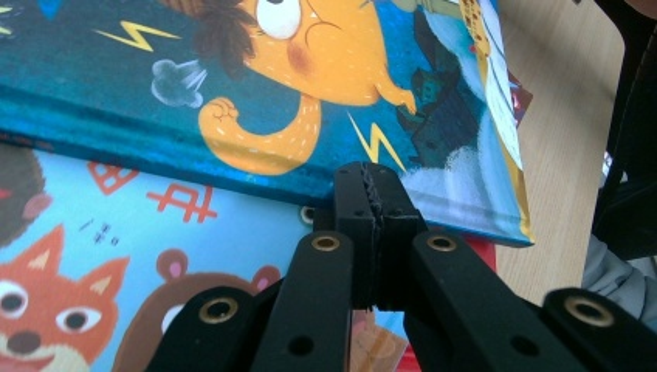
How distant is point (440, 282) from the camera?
61 mm

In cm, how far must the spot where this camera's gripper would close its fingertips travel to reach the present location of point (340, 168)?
1.1

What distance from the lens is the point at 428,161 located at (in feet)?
0.420

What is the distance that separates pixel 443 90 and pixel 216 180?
104 millimetres

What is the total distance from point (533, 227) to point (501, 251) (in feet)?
0.110

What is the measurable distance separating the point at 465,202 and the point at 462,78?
0.061 meters

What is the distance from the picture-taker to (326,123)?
0.113 metres

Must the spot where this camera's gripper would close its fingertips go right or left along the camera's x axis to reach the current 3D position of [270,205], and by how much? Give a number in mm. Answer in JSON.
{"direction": "left", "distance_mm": 28}

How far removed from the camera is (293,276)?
63mm

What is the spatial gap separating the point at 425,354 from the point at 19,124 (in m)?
0.105

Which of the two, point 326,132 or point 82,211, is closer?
point 82,211

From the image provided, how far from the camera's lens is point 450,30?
161 millimetres

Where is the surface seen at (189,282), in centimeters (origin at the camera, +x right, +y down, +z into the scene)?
(-3.7, 2.6, 8.9)

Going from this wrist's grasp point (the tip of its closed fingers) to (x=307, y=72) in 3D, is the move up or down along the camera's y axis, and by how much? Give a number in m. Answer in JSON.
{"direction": "up", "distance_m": 0.042}

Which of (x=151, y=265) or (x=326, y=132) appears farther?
(x=326, y=132)

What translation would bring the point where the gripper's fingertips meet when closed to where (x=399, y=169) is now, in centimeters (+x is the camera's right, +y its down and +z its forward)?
(1.5, -0.8, 0.9)

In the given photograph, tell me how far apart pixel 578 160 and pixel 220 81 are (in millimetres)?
240

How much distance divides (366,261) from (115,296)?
6.2 centimetres

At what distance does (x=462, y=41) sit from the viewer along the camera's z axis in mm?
163

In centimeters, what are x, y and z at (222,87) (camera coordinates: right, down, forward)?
(-3.2, -3.0, 10.1)

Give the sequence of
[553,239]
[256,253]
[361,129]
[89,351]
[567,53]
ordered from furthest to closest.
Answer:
[567,53]
[553,239]
[361,129]
[256,253]
[89,351]

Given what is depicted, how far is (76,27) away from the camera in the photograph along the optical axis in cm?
8.9

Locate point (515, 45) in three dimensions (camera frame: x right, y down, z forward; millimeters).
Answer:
(133, -100, 238)

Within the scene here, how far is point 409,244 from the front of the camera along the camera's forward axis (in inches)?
3.08

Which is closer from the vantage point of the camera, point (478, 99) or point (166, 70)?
point (166, 70)

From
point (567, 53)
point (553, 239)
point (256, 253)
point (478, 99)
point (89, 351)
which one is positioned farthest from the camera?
point (567, 53)

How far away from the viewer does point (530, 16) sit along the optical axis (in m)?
0.262
